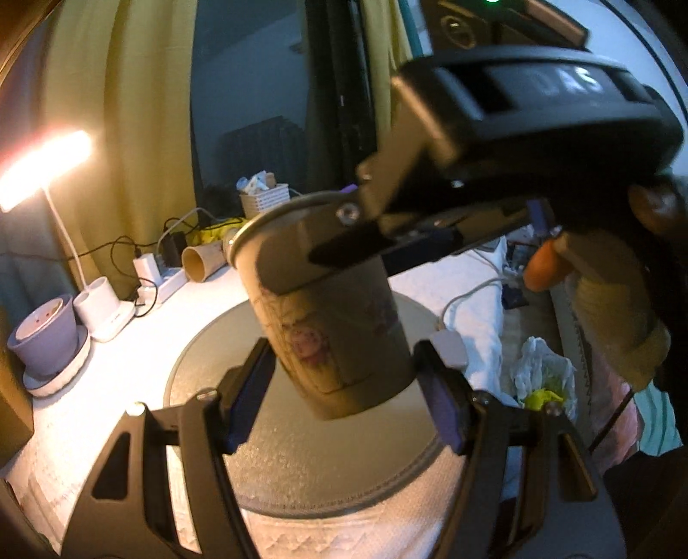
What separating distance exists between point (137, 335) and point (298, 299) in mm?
384

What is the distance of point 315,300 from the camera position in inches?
3.45

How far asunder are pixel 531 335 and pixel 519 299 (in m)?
0.346

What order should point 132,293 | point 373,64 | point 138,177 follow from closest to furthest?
point 138,177, point 132,293, point 373,64

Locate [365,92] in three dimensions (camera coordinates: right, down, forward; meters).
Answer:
(0.110, -0.887, 1.027)

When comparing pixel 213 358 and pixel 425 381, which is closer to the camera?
pixel 425 381

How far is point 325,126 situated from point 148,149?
3.205 feet

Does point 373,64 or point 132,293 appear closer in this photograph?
point 132,293

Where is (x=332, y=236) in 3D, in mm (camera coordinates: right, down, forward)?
(-2, -10, 63)

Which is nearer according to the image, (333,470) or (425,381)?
(425,381)

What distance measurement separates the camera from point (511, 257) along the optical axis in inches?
73.36

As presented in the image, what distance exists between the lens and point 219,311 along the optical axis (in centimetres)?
36.0

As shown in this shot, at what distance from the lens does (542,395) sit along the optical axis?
1.869ft

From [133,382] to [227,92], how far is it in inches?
34.24

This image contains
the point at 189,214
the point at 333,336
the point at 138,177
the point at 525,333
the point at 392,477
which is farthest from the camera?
the point at 525,333

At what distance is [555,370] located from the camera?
57.5 centimetres

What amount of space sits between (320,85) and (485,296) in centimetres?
123.2

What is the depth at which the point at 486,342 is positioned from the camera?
0.247m

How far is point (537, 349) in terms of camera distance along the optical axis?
572 millimetres

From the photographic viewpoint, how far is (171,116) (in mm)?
366

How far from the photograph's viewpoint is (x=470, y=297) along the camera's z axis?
12.67 inches

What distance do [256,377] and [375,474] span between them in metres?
0.124

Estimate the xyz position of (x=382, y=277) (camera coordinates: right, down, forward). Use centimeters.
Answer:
(1.6, 0.0, 10.3)
